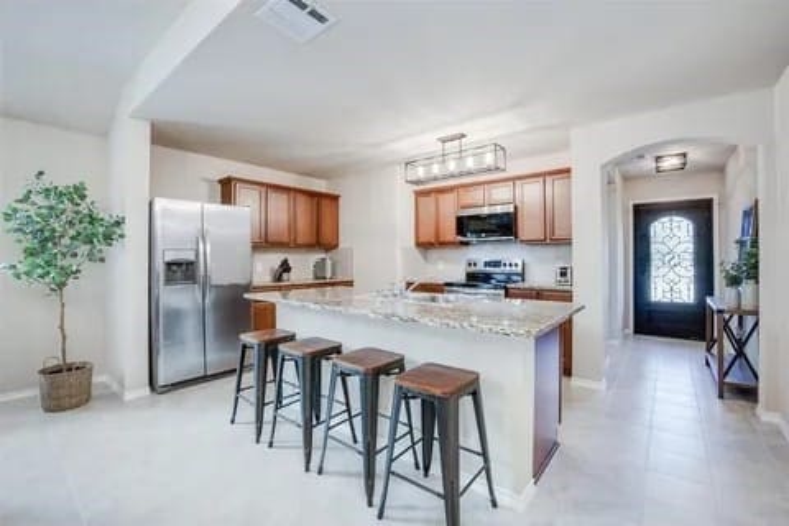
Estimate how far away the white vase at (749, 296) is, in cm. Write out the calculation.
Edge pixels: (749, 280), (749, 310)
True size ≈ 24.7 cm
Size in pixels = 310 − 280 = 30 px
Focal length ≈ 390 px
Distance from the camera = focal length × true size / size in pixels = 390 × 24.7 / 30 = 321.1 cm
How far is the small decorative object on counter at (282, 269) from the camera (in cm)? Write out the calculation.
Edge pixels: (287, 257), (279, 282)
True size ≈ 35.2 cm
Size in pixels = √((287 − 279)² + (282 − 257)²) = 26 px
Distance from the camera = focal length × true size / size in pixels = 390 × 35.2 / 26 = 528.0 cm
